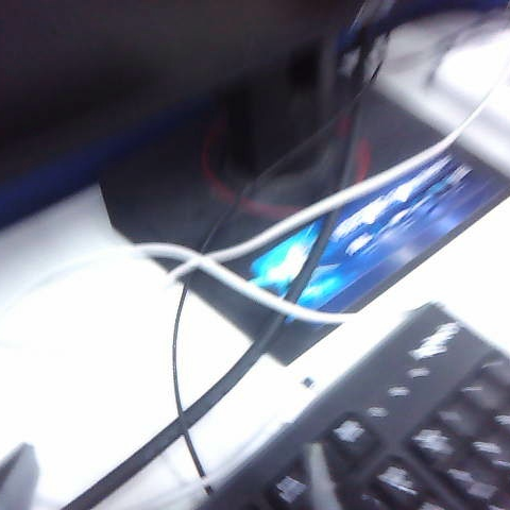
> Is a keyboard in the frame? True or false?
true
